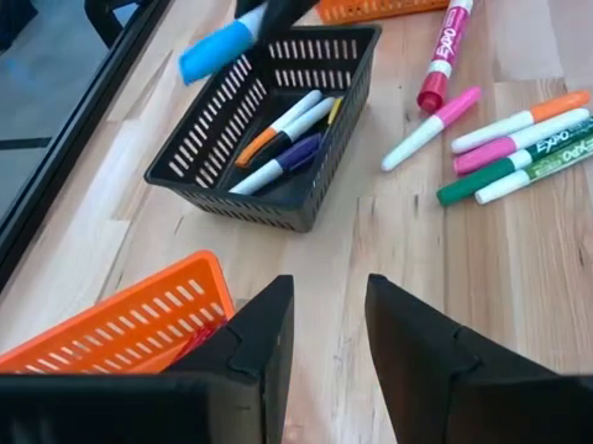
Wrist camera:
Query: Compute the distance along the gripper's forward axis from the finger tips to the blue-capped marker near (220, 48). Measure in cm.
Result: About 9.8 centimeters
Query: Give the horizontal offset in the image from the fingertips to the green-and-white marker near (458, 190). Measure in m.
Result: 0.085 meters right
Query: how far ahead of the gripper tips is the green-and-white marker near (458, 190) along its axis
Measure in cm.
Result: About 13.1 centimeters
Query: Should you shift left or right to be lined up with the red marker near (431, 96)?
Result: Right
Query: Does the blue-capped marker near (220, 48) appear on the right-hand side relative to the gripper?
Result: Nope
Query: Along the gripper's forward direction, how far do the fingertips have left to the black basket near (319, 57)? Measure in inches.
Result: About 9.2 inches
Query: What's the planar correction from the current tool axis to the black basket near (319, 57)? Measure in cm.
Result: 0.7 centimeters right, then 7.2 centimeters up
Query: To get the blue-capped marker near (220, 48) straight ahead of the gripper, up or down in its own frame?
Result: Up
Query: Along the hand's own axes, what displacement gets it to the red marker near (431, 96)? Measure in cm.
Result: 8.5 centimeters right, then 4.5 centimeters up, then 19.7 centimeters forward
